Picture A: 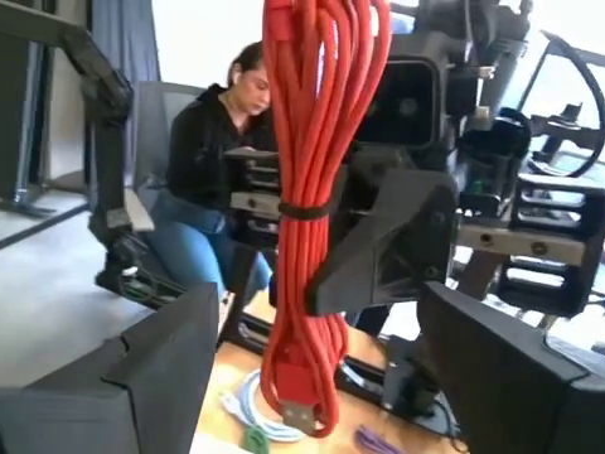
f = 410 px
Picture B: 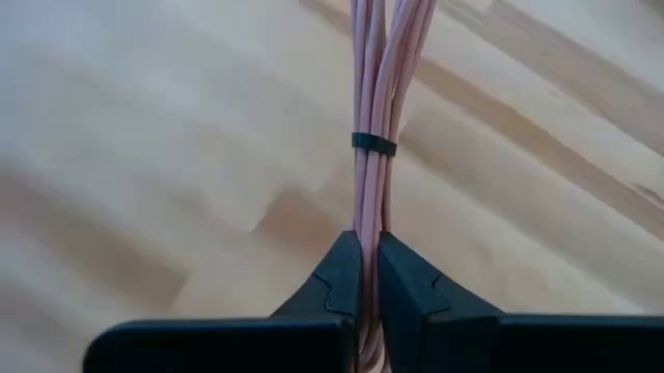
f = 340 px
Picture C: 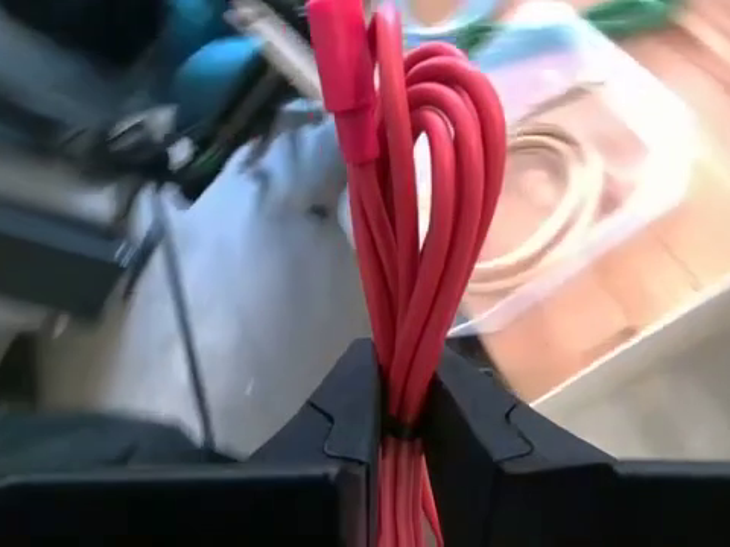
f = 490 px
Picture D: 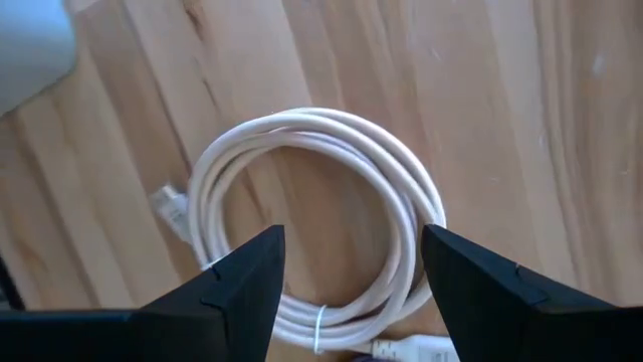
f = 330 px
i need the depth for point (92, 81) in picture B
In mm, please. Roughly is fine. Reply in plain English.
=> Roughly 203 millimeters from the viewpoint.
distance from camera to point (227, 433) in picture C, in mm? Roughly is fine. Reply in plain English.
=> Approximately 1873 millimeters.
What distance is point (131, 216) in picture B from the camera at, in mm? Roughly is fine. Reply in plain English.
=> Maybe 207 millimeters.
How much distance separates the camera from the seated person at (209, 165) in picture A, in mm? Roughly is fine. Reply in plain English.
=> Depth: 1446 millimeters.
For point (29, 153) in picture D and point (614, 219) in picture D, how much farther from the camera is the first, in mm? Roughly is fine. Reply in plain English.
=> Just about 100 millimeters.
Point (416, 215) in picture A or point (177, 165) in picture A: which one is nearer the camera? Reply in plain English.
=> Point (416, 215) in picture A is closer to the camera.
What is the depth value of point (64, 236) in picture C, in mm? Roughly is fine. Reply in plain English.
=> The depth is 2411 millimeters.
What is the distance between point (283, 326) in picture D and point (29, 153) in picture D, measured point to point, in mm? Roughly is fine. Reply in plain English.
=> About 231 millimeters, straight-line.
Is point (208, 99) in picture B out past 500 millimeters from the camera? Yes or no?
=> no
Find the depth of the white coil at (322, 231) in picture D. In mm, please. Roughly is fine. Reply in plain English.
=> Approximately 187 millimeters.
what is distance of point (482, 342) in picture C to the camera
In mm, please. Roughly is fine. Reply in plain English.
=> About 376 millimeters from the camera.
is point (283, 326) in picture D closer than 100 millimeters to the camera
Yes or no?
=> no
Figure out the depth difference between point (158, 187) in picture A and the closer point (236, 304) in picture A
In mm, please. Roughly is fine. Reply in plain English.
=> 862 millimeters.
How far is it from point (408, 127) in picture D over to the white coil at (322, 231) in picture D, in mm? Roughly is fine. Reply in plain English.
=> Estimated: 75 millimeters.
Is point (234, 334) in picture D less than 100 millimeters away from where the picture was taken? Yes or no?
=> yes
